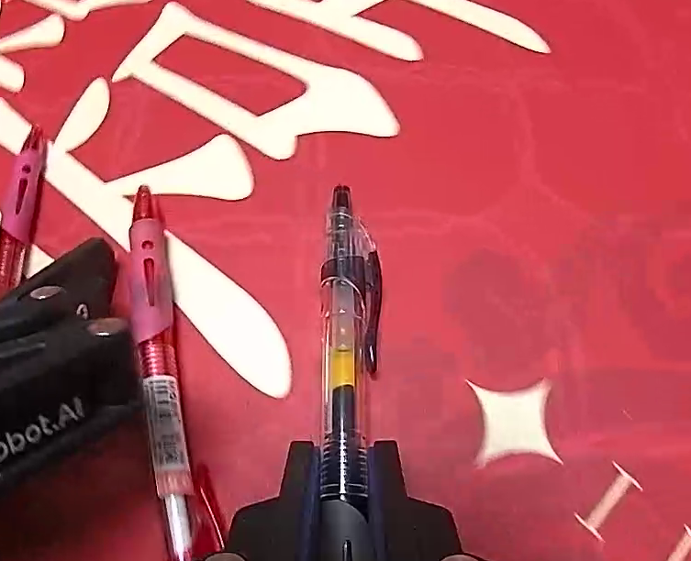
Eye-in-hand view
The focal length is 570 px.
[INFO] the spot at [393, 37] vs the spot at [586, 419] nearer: The spot at [586, 419]
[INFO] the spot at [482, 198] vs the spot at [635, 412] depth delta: 3.5 cm
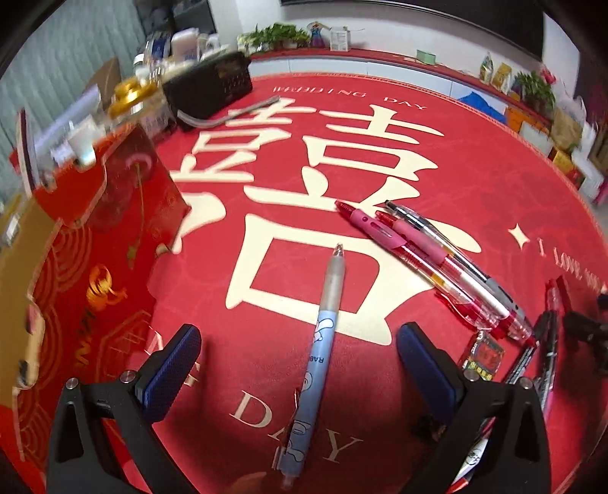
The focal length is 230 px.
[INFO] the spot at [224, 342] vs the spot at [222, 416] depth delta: 2.2 cm
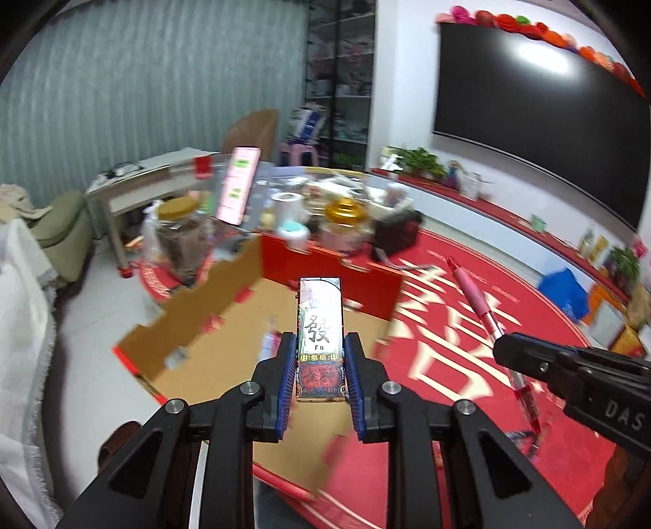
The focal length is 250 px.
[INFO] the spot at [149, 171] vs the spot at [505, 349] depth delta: 85.5 cm
